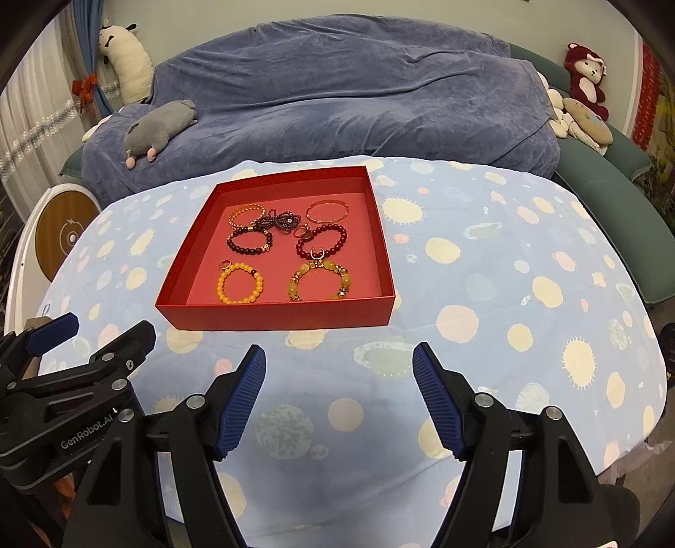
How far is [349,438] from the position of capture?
191 mm

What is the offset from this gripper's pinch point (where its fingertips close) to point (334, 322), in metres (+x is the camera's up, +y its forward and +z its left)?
(0.000, 0.115, 0.005)

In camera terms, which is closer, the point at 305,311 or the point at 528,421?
the point at 528,421

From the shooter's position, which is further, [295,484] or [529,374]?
[529,374]

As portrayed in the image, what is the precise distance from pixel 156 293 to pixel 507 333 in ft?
1.444

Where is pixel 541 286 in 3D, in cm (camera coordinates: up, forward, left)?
(-0.4, 26.7, -26.4)

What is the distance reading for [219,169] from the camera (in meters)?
0.849

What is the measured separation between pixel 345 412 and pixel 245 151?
0.918 m

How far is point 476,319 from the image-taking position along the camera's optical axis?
0.250m

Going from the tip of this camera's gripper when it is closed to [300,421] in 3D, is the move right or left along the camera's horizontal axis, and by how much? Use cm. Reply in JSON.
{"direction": "left", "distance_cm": 3.4}

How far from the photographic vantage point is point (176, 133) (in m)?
0.905

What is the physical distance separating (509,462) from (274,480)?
0.206 metres

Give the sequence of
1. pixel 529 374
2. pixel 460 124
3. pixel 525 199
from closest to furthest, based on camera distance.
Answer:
pixel 529 374 < pixel 525 199 < pixel 460 124

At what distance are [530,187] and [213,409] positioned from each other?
61.4 cm

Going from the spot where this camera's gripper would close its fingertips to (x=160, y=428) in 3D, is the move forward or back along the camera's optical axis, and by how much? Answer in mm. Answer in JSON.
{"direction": "back", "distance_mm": 71}

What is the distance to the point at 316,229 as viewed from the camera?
342 millimetres

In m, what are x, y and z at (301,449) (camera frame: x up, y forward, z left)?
(-0.139, 0.186, 0.031)

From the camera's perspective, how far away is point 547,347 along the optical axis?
0.217 meters

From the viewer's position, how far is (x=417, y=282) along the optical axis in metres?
0.285

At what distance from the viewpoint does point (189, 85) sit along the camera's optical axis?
986 mm

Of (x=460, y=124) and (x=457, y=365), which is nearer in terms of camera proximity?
(x=457, y=365)

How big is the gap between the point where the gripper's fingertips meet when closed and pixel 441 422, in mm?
65

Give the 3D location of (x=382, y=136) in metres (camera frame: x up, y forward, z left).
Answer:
(0.510, 0.799, -0.149)

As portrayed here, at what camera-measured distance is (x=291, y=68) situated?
924 millimetres

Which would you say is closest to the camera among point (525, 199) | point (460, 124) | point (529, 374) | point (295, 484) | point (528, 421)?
point (528, 421)

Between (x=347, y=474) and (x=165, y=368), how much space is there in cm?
21.8

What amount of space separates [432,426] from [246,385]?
175mm
